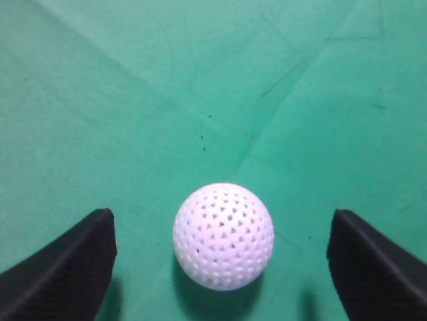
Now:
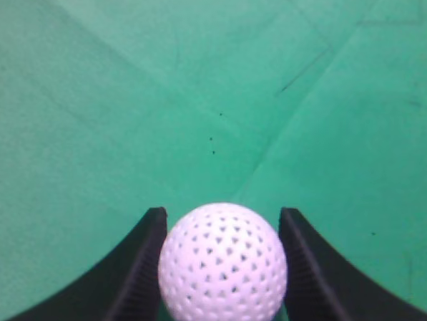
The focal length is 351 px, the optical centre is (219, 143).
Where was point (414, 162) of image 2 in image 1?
[380, 156]
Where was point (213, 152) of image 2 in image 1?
[204, 148]
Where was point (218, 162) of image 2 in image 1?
[208, 157]
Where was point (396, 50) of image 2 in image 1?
[361, 61]
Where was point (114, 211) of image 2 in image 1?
[118, 200]
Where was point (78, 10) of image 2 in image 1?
[89, 31]
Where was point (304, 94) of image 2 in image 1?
[282, 99]
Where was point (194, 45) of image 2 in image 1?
[187, 59]
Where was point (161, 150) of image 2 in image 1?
[159, 148]
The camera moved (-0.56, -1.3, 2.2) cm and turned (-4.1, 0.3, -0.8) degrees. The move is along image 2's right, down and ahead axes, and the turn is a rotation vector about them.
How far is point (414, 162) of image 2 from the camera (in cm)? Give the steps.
In image 1: (380, 156)
Lens distortion: small
Without the rotation = (380, 156) rotated by (4.1, -0.3, 0.8) degrees = (378, 133)
Disparity in x = 378 − 414 = -36 px
Pixels from centre = 378 − 219 = 159 px
Depth = (focal length × move right − pixels from centre × move ahead) ÷ disparity = (351 × (-0.56) − 159 × 2.2) ÷ (-36) = (-196.56 − 349.8) ÷ (-36) = -546.36 ÷ (-36) = 15.2 cm
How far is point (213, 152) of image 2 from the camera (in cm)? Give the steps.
In image 1: (204, 148)
Lens distortion: small
Without the rotation = (204, 148) rotated by (4.1, -0.3, 0.8) degrees = (202, 123)
Disparity in y = 123 − 152 = -29 px
Pixels from centre = 123 − 143 = -20 px
Depth = (focal length × move down − pixels from centre × move ahead) ÷ disparity = (351 × (-1.3) − (-20) × 2.2) ÷ (-29) = (-456.3 − (-44)) ÷ (-29) = -412.3 ÷ (-29) = 14.2 cm
